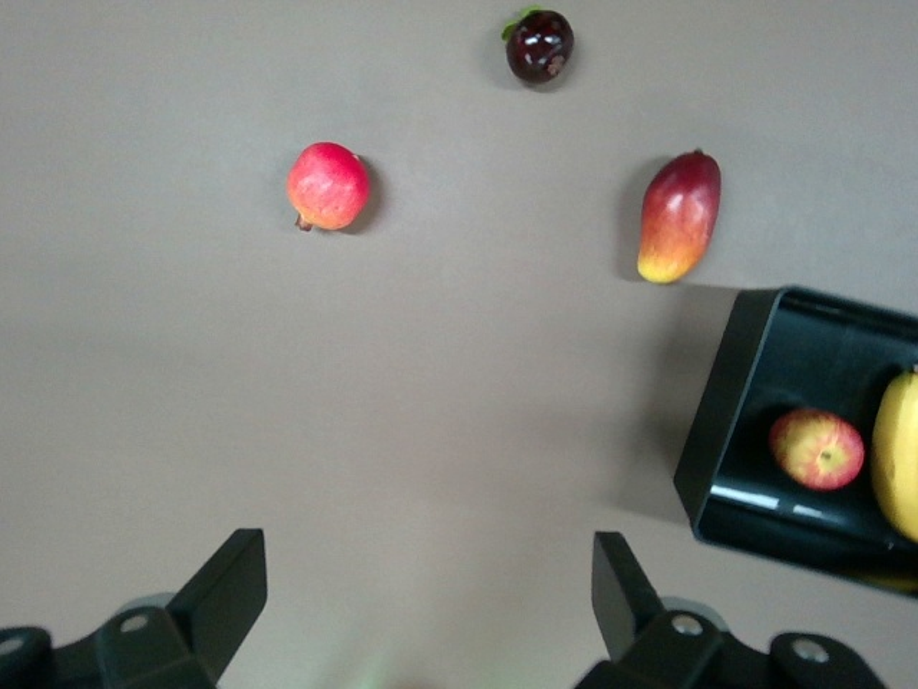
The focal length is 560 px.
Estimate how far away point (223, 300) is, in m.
0.608
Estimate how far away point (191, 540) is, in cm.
66.8
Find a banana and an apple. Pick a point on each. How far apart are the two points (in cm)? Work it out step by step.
Banana: pixel (894, 448), depth ≈ 53.3 cm
Apple: pixel (818, 448), depth ≈ 51.5 cm
Gap in the image plane ≈ 8.6 cm
Depth gap = 53.3 - 51.5 = 1.8 cm
Total distance = √(gap in the image plane² + depth gap²) = √(8.6² + 1.8²) = 8.8 cm
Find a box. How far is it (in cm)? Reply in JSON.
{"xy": [798, 345], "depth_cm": 56.3}
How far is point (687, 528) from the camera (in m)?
0.612
